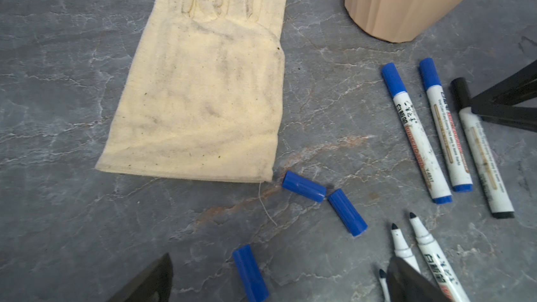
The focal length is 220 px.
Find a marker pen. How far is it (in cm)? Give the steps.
Location: (438, 186)
Endpoints: (386, 65), (445, 203)
Span in pixels = √((445 - 386)² + (203 - 65)²) = 150 px
Physical span ≈ 13.5 cm
Depth = focal length · physical span / span in pixels = 220 · 13.5 / 150 = 19.8 cm
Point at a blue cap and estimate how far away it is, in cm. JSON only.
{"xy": [257, 292], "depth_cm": 14.2}
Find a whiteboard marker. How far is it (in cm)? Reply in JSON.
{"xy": [501, 207], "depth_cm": 19.0}
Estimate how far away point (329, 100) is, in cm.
21.4
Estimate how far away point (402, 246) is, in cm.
16.7
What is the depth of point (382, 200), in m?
0.187
